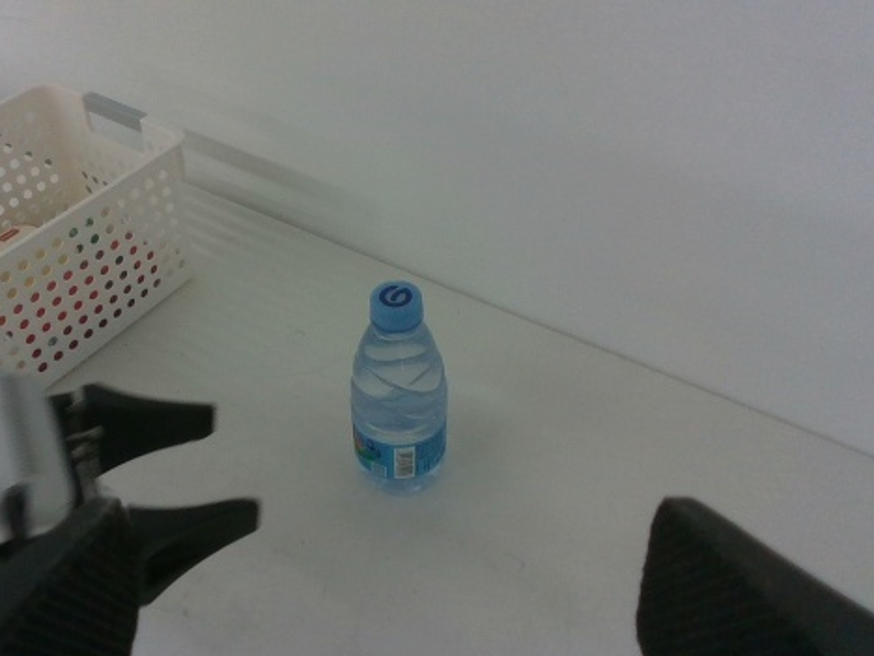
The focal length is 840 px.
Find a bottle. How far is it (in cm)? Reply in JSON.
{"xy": [398, 382], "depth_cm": 51.9}
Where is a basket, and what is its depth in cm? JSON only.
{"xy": [25, 167], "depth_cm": 77.5}
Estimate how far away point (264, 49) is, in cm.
70.6
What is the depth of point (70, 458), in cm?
38.3
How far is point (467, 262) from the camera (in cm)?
71.9
